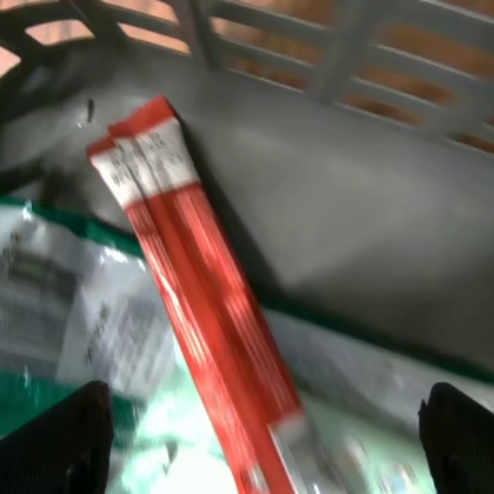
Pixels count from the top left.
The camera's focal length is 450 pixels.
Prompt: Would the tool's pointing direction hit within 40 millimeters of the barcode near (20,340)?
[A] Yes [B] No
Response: B

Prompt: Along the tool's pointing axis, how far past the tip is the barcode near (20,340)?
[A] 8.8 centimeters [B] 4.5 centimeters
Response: B

